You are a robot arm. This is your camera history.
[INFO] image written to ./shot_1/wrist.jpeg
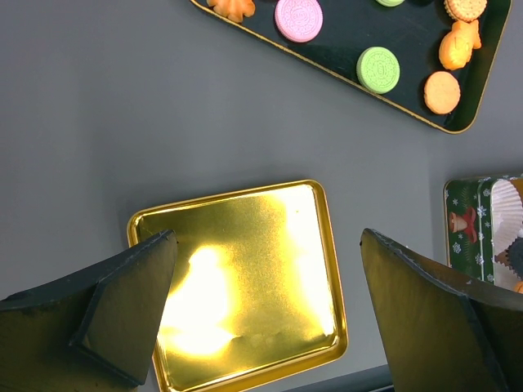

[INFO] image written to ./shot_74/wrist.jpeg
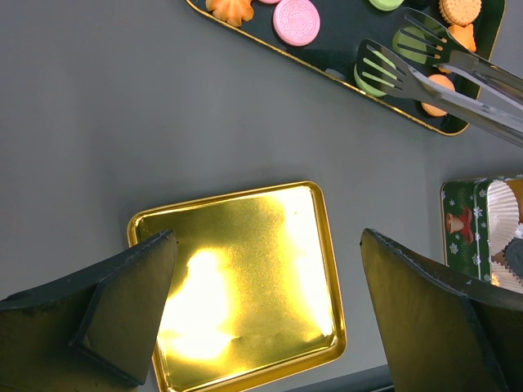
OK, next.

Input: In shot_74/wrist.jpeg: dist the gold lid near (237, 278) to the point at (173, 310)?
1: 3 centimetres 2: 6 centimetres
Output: 2
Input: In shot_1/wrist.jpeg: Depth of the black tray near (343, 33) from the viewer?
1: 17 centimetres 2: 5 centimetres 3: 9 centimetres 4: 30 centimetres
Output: 4
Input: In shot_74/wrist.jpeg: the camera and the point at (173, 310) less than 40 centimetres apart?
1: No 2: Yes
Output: 2
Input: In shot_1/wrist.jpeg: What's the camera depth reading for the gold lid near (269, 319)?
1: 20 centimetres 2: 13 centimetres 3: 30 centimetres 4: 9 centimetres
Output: 3
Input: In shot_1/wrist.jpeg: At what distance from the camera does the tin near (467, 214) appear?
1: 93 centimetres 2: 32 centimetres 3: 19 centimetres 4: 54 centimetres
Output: 2
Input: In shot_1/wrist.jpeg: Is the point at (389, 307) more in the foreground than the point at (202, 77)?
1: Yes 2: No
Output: 1
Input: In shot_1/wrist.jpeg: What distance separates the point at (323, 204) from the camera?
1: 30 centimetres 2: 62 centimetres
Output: 1
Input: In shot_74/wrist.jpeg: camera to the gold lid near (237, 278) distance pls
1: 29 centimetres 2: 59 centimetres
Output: 1
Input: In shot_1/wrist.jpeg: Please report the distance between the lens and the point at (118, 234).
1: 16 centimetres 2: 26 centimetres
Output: 2
